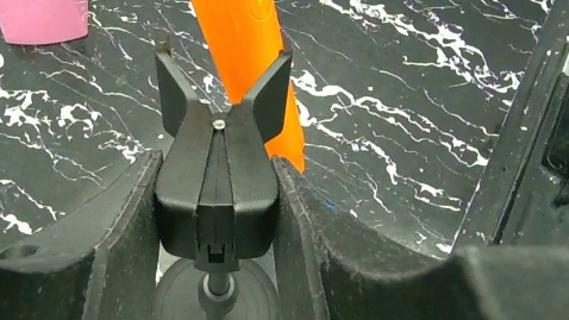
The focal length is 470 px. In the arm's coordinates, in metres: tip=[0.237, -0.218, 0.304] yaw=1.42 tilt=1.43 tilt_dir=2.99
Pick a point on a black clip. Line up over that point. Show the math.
Black clip: pixel (217, 193)
Spot straight below the gripper: (217, 165)
Error right in the image: about 0.000 m
Error up in the image: about -0.018 m
Image right, in the arm's axes = (cos(yaw), sin(yaw)) = (cos(1.42), sin(1.42)) = (0.150, 0.989)
Image up, in the arm's axes = (-sin(yaw), cos(yaw)) = (-0.989, 0.150)
Move = error right * image right + error up * image up = 0.000 * (0.150, 0.989) + (-0.018) * (-0.989, 0.150) = (0.018, -0.003) m
New position = tip + move = (0.237, -0.218) + (0.018, -0.003) = (0.255, -0.221) m
Length of the move = sqrt(0.018^2 + (-0.003)^2) = 0.018 m
Lined up already (within 0.02 m)? 0.018 < 0.02, so yes
